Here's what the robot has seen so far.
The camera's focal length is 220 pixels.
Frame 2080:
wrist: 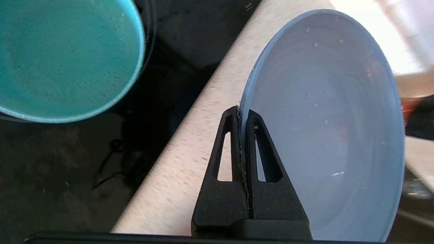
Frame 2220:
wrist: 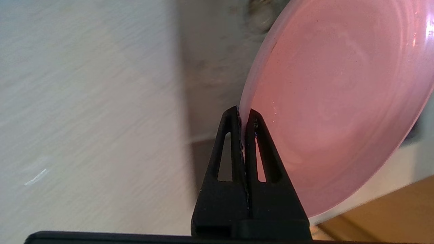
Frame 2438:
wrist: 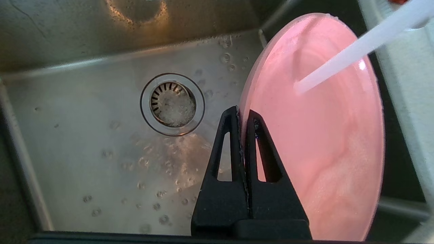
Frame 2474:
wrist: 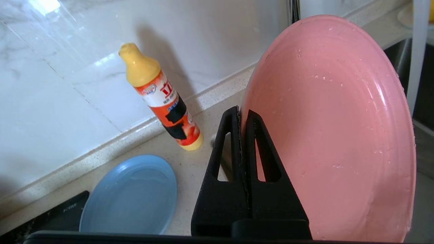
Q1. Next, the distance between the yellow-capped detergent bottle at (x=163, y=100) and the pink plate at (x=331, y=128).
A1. I get 11.4in.

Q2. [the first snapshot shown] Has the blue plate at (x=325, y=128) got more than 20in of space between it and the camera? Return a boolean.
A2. False

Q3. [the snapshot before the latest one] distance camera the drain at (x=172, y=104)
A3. About 16.3in from the camera.

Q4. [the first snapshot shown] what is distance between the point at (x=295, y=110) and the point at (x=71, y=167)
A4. 8.2in

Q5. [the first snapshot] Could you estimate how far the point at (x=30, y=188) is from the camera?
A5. I'd say 7.6in.

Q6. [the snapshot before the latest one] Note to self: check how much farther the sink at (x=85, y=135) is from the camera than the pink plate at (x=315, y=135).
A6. It's 5.8in deeper.

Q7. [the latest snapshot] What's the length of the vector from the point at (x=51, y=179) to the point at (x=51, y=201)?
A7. 2.0in or so.

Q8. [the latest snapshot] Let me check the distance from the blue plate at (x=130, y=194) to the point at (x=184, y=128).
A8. Somewhere around 7.0in.

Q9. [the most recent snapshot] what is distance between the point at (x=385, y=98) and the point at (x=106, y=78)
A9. My estimate is 18.0in.

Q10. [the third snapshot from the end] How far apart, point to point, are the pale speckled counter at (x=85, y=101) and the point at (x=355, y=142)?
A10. About 10.3in, straight-line.

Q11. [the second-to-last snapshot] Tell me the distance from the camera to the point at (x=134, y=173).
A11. The camera is 14.5in from the point at (x=134, y=173).

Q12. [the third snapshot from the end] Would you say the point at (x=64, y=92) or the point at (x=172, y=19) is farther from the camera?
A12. The point at (x=172, y=19) lies farther out.

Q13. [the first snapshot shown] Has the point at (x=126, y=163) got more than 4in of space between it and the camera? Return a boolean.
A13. True

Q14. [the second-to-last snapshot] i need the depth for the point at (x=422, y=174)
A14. 12.5in or so.

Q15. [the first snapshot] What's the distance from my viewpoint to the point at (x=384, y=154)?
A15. 8.6in, roughly.

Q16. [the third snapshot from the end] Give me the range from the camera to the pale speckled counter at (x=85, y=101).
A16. I'd estimate 8.2in.

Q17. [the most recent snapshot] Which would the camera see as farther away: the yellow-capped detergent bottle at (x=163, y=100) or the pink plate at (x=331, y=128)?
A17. The yellow-capped detergent bottle is further.

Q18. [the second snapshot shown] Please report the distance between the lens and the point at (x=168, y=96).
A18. Depth: 9.5in.

